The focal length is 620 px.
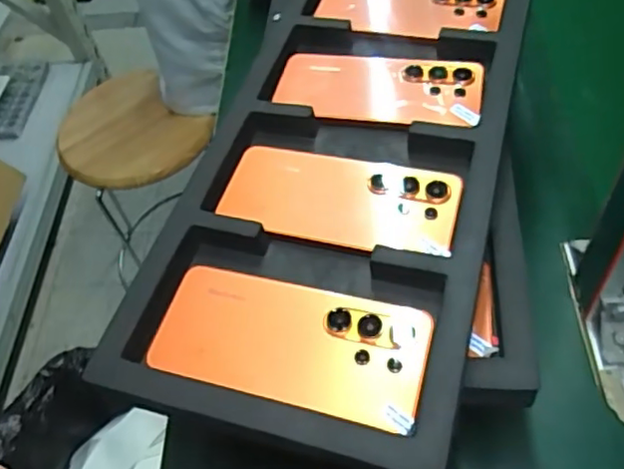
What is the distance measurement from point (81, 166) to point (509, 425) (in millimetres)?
913

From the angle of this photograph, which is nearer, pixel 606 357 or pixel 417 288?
pixel 417 288

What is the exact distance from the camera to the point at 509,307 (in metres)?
0.409

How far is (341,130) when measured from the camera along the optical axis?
0.497 m

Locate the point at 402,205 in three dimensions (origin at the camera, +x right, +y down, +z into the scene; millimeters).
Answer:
(64, -21, 433)

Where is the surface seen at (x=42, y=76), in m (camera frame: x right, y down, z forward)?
(-0.702, -0.412, 1.602)

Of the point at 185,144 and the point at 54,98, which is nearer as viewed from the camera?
the point at 185,144

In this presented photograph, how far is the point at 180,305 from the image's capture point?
0.409m

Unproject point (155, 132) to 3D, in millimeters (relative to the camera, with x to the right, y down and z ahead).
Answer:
(-289, -188, 1132)

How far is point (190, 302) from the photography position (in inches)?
16.15

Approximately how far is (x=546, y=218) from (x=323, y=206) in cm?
25.4

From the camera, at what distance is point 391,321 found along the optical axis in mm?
380

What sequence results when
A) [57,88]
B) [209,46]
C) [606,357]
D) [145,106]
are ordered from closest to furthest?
[606,357] → [209,46] → [145,106] → [57,88]

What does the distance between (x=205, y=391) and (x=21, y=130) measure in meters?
1.395

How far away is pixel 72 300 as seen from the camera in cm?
143.5

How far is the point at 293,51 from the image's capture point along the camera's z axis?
53.9 centimetres

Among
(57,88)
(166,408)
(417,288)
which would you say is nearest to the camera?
(166,408)

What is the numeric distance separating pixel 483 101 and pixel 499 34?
0.229 ft

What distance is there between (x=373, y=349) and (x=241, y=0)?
64.6 centimetres

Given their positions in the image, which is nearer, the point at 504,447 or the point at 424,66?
the point at 504,447

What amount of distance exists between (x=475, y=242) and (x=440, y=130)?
11.0 cm

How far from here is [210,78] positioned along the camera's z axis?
1072mm

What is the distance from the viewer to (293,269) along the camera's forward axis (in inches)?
16.87
